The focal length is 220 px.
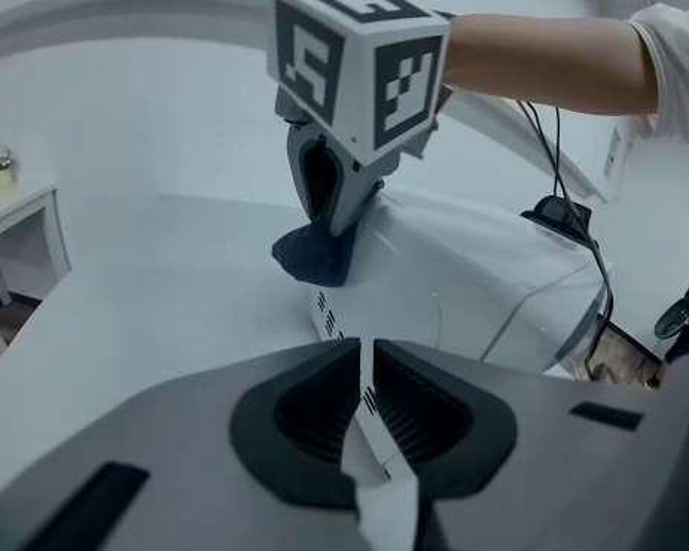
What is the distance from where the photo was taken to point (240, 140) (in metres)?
0.72

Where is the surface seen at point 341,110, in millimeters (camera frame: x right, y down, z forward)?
(-3, -77, 89)

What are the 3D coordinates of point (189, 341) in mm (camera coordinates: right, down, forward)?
(-234, 106, 313)

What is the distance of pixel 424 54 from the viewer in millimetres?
69

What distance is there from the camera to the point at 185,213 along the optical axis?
25.45 inches

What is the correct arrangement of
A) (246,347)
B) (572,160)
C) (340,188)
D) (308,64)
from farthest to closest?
(572,160)
(246,347)
(340,188)
(308,64)

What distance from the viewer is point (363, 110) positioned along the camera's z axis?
0.08 m

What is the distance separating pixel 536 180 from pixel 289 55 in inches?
76.13

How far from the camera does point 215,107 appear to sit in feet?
2.04

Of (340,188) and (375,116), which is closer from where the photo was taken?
(375,116)

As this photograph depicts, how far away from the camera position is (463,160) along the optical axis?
0.99 m

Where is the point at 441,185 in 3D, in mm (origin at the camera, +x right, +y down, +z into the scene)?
(508, -466, 1047)

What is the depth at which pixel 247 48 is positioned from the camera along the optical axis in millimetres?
525

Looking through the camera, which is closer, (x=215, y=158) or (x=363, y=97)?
(x=363, y=97)

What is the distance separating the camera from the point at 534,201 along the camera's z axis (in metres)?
1.34

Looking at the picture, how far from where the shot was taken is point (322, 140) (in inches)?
6.15

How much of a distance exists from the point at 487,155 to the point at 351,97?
1.37 m

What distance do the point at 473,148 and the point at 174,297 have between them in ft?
4.51

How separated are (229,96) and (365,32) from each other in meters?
0.90

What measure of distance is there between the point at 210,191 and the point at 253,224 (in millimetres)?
300

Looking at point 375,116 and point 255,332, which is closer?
point 375,116

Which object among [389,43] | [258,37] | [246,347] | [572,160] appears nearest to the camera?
[389,43]

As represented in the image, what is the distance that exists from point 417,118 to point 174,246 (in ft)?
1.99
